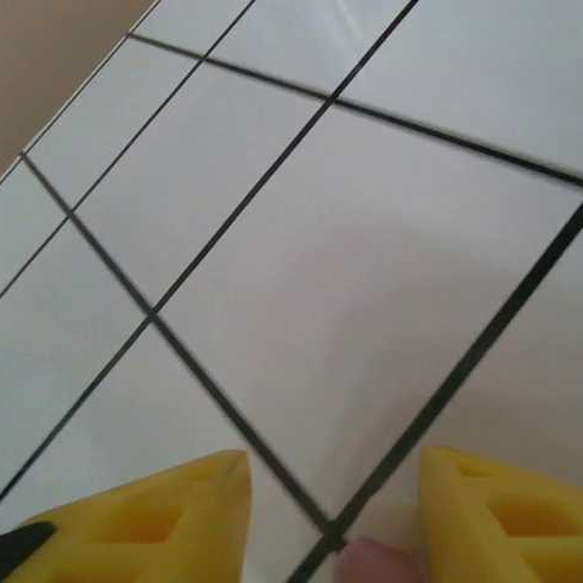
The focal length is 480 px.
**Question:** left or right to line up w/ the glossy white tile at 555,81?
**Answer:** right

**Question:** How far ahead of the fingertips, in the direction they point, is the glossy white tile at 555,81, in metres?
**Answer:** 0.075 metres

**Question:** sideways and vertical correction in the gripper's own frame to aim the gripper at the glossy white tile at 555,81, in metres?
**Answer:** 0.061 metres to the right, 0.067 metres up

